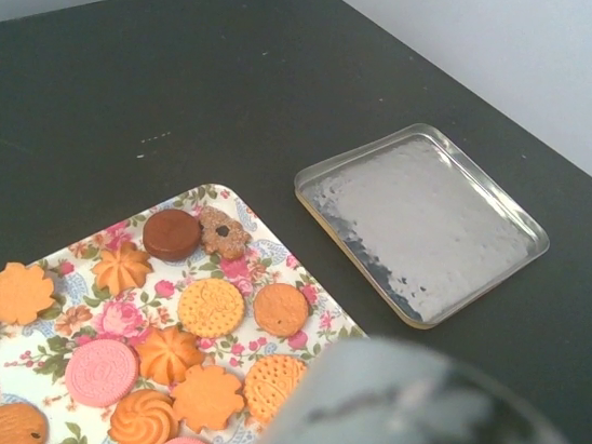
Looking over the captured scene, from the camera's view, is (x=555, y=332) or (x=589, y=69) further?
(x=589, y=69)

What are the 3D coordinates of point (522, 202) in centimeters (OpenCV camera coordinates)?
(23.1, -2.0, 47.8)

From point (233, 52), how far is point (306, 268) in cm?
31.6

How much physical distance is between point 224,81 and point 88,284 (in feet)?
0.936

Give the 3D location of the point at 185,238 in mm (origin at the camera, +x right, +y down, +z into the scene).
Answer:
(-86, 13, 363)

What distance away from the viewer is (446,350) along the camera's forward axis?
14.13 inches

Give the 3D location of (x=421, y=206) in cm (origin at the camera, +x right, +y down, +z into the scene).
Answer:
(12.0, -1.4, 44.6)

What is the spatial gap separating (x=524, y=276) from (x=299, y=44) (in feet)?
1.266

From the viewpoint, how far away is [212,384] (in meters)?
0.300

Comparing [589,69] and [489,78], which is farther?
[489,78]

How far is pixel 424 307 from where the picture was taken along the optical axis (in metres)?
0.376

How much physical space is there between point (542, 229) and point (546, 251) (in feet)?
0.067

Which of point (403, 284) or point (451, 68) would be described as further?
point (451, 68)

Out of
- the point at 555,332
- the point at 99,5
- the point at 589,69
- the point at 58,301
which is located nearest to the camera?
the point at 58,301

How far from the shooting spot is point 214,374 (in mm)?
304

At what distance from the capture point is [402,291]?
1.257 ft

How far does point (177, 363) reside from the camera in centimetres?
30.7

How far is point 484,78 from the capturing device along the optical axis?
59.8cm

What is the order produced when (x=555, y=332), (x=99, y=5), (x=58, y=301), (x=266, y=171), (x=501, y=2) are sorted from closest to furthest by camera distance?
(x=58, y=301) → (x=555, y=332) → (x=266, y=171) → (x=501, y=2) → (x=99, y=5)

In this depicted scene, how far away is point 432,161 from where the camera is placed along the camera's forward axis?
49.0cm

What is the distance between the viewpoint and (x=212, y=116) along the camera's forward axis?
1.599 ft

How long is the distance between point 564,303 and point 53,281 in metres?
0.417

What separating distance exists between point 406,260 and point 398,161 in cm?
12.4
